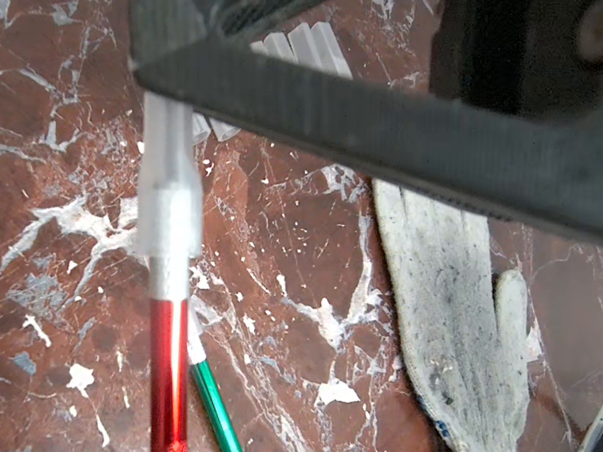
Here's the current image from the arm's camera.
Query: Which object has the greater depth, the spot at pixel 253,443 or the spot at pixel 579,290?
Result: The spot at pixel 579,290.
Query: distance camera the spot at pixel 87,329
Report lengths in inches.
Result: 5.9 in.
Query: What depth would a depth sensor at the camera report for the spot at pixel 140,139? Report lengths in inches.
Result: 7.4 in.
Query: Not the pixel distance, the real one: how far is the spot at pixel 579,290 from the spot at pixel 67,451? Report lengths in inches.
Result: 17.8 in.
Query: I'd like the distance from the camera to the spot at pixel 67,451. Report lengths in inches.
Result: 5.3 in.
